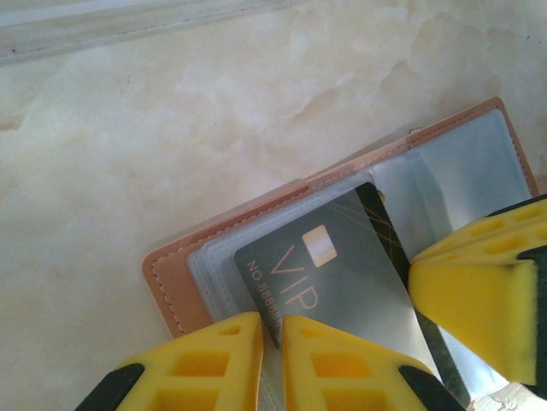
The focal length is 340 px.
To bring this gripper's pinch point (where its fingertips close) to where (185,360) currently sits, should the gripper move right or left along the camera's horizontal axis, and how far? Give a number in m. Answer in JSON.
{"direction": "left", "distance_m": 0.018}

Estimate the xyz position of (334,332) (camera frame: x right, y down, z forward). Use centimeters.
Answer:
(1.6, 2.9, 7.9)

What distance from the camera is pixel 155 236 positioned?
9.7cm

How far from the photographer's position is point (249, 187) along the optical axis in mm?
108

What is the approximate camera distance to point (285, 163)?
113mm

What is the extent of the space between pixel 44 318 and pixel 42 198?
0.03m

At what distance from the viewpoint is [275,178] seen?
11.1cm

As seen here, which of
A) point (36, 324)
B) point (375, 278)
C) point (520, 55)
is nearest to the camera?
point (36, 324)

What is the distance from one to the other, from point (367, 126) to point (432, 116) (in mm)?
33

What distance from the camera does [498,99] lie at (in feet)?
0.49

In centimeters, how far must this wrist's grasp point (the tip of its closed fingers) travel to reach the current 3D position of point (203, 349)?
2.7

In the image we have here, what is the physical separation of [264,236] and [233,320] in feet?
0.09

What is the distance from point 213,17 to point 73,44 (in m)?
0.04

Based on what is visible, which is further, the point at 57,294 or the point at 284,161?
the point at 284,161

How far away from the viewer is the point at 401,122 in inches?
5.15

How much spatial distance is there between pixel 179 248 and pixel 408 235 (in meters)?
0.08

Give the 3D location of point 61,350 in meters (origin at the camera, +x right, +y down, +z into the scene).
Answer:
(-0.054, 0.037, 0.087)

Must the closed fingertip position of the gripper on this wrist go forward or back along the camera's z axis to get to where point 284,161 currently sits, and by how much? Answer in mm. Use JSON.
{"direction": "forward", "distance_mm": 19}

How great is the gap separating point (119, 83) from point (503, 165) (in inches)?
5.91

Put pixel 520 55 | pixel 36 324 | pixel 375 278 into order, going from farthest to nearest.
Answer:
pixel 520 55 → pixel 375 278 → pixel 36 324

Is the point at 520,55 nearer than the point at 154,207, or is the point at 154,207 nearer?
the point at 154,207

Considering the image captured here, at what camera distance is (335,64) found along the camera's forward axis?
0.400 ft

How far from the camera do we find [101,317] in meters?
0.09

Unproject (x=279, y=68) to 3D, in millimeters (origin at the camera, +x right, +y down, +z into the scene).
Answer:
(4, -48, 114)

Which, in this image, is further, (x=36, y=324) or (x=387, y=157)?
(x=387, y=157)

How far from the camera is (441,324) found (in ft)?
0.34

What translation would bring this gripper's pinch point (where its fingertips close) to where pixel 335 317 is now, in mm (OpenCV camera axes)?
(20, -1, 9)
